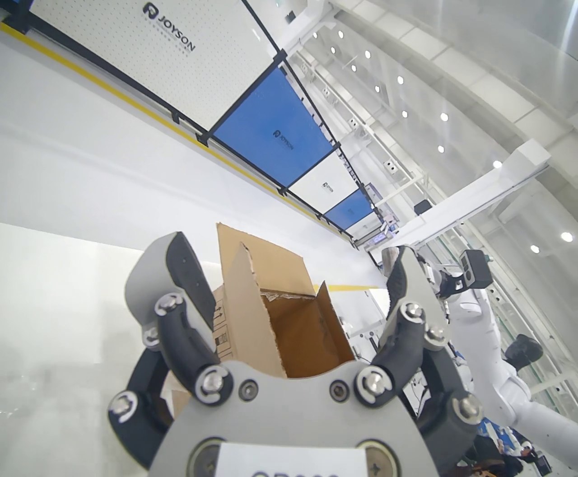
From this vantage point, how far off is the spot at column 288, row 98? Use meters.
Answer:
approx. 2.17 m
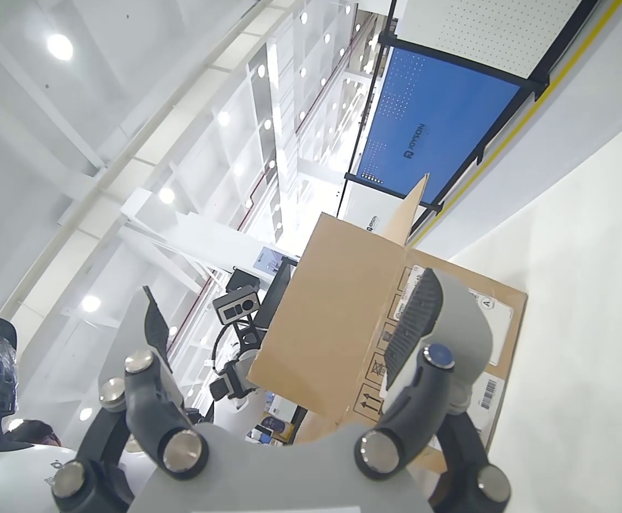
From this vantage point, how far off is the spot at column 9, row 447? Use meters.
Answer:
approx. 0.35 m
